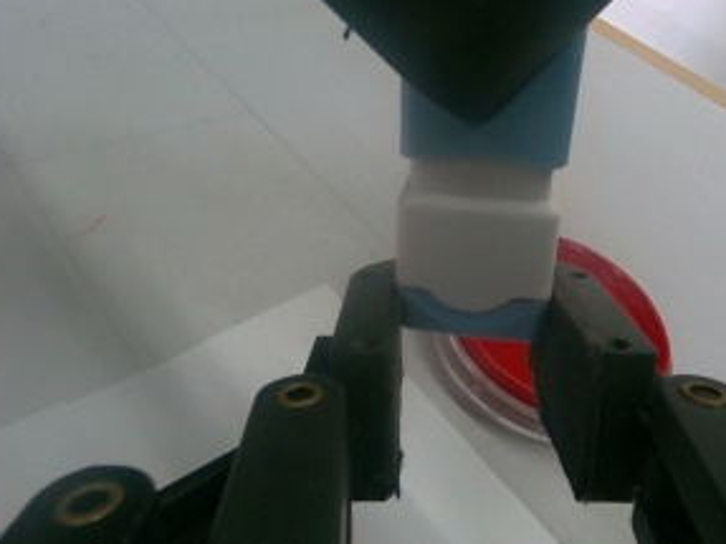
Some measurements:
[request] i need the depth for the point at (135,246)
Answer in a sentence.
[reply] Relative to the camera, the point at (135,246) sits at a depth of 18.1 cm.
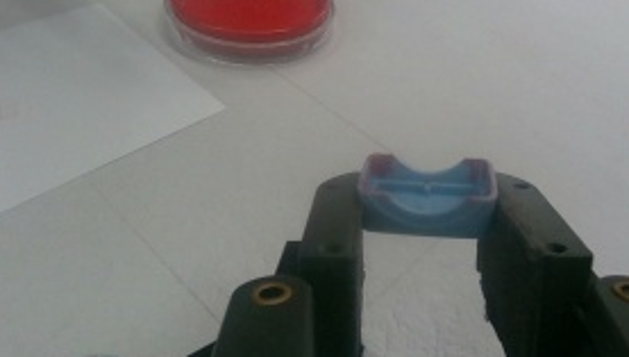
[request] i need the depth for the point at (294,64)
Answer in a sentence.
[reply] Relative to the camera, the point at (294,64) sits at a depth of 23.3 cm.
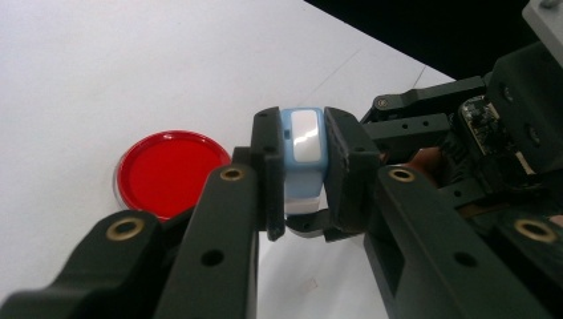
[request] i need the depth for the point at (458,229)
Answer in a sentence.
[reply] Relative to the camera, the point at (458,229) sits at a depth of 5.9 cm.
